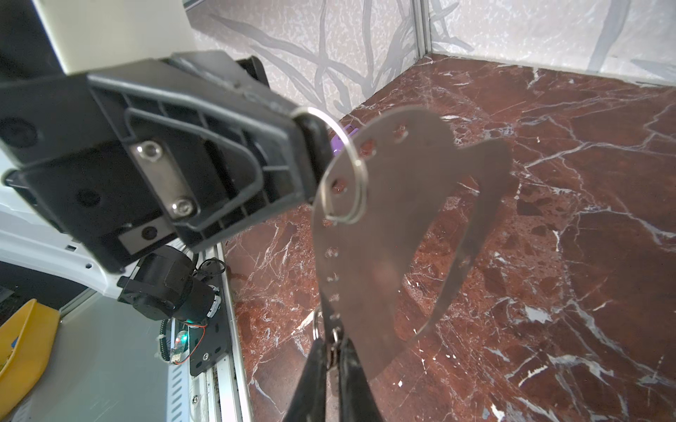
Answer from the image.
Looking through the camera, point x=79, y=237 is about 8.7 cm away.
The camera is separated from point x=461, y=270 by 29.9 cm.
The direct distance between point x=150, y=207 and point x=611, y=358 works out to 36.6 cm.
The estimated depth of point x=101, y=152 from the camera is 8.5 cm.
